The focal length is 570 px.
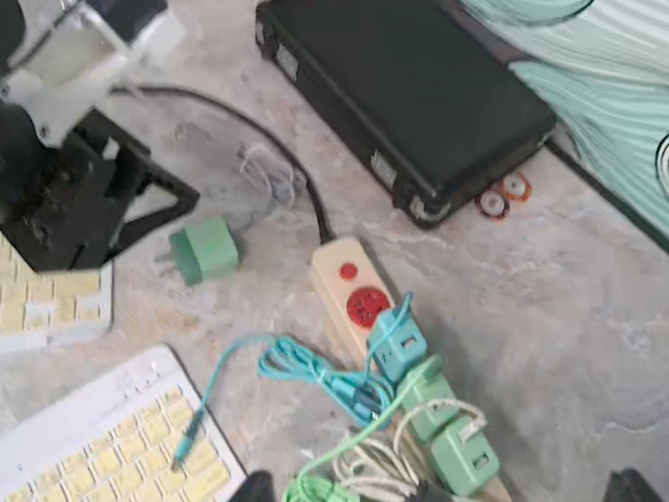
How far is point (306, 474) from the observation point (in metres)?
0.435

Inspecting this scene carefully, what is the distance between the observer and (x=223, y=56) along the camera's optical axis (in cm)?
65.2

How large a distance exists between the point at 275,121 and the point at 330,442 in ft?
1.029

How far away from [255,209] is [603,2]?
0.421 m

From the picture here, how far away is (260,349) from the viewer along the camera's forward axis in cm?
49.8

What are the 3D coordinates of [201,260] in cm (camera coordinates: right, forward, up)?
(-10.5, 49.9, -0.4)

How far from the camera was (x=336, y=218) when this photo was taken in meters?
0.570

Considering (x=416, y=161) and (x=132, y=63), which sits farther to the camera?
(x=416, y=161)

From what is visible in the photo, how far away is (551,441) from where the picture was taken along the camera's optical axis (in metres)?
0.494

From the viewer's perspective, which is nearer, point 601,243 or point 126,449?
point 126,449

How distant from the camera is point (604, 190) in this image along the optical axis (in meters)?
0.668

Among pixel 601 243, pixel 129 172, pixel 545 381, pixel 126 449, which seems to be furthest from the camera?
pixel 601 243

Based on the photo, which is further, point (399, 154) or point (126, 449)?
point (399, 154)

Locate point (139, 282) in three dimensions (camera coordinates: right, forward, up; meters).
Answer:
(-0.156, 0.510, -0.020)

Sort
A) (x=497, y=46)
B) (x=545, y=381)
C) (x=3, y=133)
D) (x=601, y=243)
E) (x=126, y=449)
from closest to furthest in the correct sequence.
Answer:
(x=3, y=133) → (x=126, y=449) → (x=545, y=381) → (x=601, y=243) → (x=497, y=46)

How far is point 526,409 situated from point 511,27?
1.382 ft

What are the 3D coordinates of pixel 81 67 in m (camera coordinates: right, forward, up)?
(-0.122, 0.296, 0.086)

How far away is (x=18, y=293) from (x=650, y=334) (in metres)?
0.578

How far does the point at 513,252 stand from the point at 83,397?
401 mm

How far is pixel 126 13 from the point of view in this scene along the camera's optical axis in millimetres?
292

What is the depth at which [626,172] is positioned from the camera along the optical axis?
0.636 m

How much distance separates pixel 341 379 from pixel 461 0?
48.5 centimetres

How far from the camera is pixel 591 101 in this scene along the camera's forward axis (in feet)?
2.051
